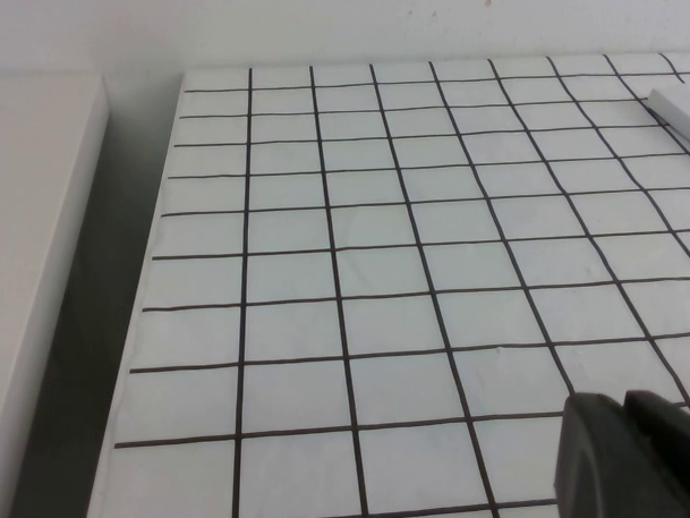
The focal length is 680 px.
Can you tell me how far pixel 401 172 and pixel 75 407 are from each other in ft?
1.346

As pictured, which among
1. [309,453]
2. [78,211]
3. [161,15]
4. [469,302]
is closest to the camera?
[309,453]

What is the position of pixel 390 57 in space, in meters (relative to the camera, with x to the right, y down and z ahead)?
(0.039, -0.173, 0.590)

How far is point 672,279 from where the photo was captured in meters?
0.380

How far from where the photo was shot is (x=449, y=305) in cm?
36.2

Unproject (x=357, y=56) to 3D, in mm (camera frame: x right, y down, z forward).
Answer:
(11, -173, 586)

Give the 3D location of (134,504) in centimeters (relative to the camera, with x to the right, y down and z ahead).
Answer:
(-8.3, 9.7, 27.1)

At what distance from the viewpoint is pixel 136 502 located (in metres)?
0.272

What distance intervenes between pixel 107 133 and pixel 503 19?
1.158 ft

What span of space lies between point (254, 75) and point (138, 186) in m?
0.159

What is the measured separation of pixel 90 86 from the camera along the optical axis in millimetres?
554

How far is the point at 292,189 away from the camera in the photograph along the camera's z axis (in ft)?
1.459

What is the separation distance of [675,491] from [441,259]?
313mm

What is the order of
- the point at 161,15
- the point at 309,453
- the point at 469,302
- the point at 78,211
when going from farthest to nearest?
the point at 161,15, the point at 78,211, the point at 469,302, the point at 309,453

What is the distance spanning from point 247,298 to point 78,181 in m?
0.180

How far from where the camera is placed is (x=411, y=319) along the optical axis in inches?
13.93

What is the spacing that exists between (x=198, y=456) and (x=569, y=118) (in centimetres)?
38.0

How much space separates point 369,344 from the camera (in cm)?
33.9

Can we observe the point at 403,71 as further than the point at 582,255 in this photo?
Yes

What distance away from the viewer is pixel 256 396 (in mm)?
313

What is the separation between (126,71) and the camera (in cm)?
57.2

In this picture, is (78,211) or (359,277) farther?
(78,211)

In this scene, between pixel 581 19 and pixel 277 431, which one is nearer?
pixel 277 431
